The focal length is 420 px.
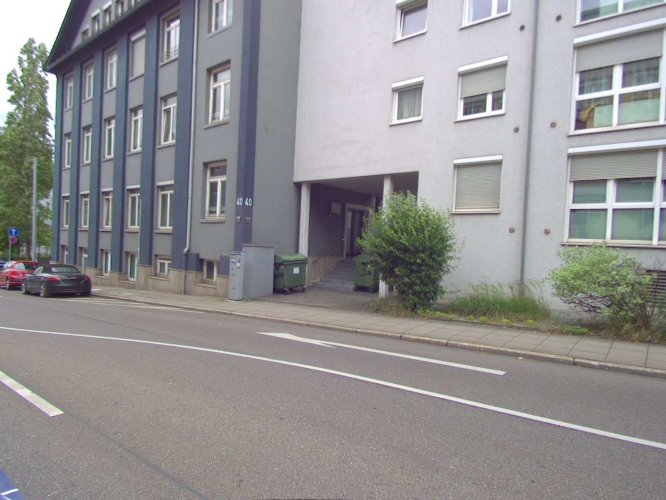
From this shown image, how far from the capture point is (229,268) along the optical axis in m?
15.2

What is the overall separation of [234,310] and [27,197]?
3124 centimetres

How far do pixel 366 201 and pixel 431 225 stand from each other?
36.1 feet

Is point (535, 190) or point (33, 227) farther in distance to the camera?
point (33, 227)

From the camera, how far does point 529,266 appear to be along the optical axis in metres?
11.6

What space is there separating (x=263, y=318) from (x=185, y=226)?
7.91m

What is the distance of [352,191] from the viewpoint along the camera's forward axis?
2028 cm

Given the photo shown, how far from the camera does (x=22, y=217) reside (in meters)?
33.3

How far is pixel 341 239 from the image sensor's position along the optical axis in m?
19.6

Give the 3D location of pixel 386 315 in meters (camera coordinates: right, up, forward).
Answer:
(1.40, -1.67, 11.06)

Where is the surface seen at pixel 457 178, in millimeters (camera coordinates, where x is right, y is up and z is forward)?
(3774, 2111, 12989)

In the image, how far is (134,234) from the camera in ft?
65.7

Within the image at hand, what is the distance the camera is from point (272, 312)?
1181 centimetres

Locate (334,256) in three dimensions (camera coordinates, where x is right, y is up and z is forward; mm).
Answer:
(21, -270, 19369)

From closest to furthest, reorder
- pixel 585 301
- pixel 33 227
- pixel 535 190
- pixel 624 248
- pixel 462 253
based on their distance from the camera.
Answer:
1. pixel 585 301
2. pixel 624 248
3. pixel 535 190
4. pixel 462 253
5. pixel 33 227

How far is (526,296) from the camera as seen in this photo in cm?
1044

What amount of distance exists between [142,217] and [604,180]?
1784 centimetres

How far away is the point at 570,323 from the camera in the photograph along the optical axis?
9061 millimetres

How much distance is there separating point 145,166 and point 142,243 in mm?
3569

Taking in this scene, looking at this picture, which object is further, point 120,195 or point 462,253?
point 120,195

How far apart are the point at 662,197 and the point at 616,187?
0.92 metres

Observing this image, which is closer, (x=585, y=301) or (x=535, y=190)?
(x=585, y=301)

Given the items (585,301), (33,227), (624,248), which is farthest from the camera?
(33,227)
